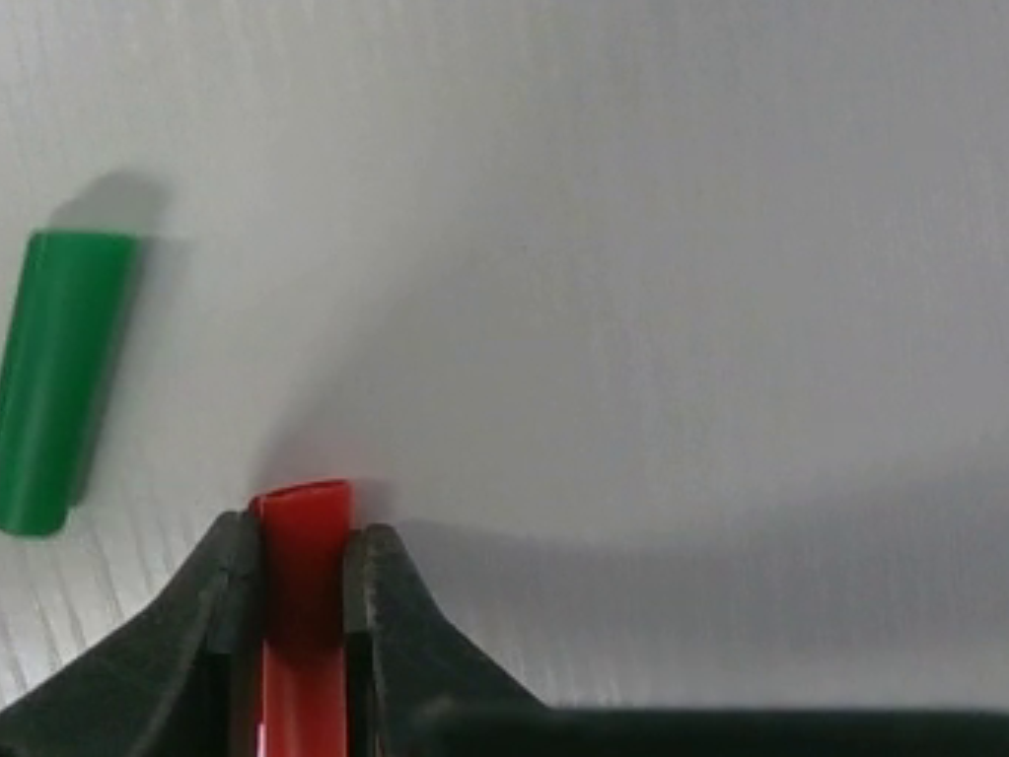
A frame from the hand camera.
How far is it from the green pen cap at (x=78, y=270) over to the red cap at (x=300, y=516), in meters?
0.041 meters
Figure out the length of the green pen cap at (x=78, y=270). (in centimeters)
4.0 centimeters
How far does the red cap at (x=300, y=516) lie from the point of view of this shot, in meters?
0.146 meters
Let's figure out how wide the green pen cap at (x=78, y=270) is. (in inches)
0.5 inches
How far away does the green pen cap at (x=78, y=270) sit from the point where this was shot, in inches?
5.5 inches
